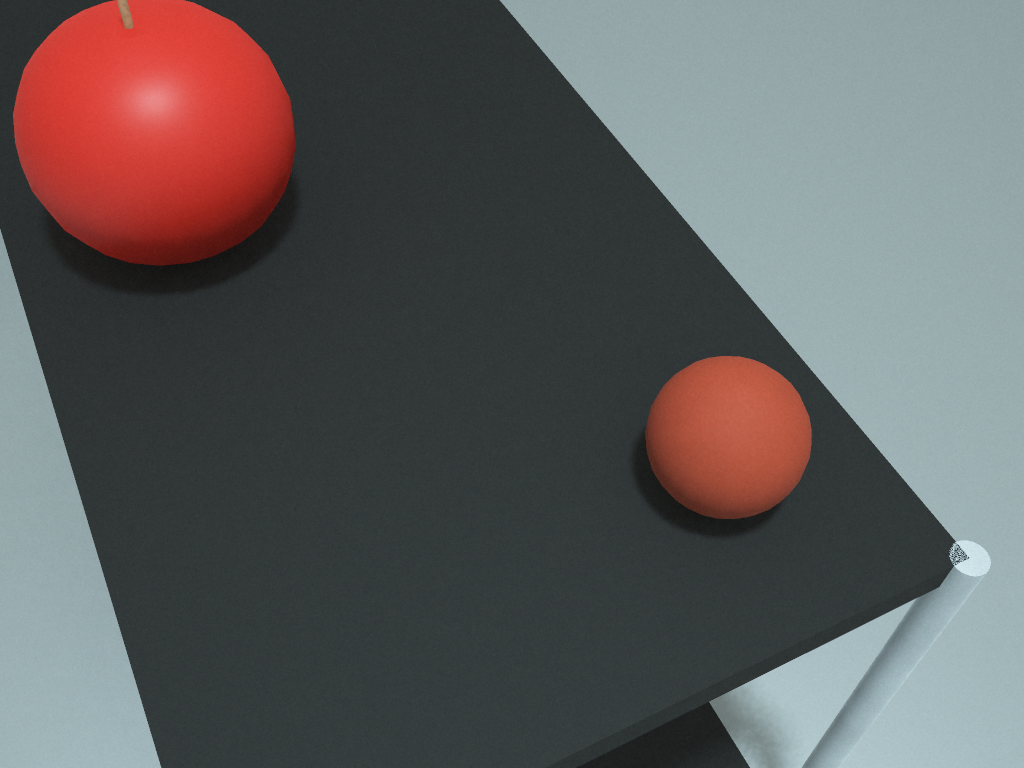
the depth at pixel (472, 519)?
(A) 9 centimeters (B) 47 centimeters (C) 16 centimeters (D) 28 centimeters
=> D
I want the one farther from the camera, pixel (705, 729) or the ball @ (728, 437).
(A) pixel (705, 729) (B) the ball @ (728, 437)
=> A
What's the distance from my viewpoint to pixel (830, 750)?
(A) 57 centimeters (B) 88 centimeters (C) 37 centimeters
=> C
Where along the depth axis is pixel (322, 38), counting from the camera?
(A) 19 centimeters (B) 168 centimeters (C) 82 centimeters (D) 40 centimeters
=> D
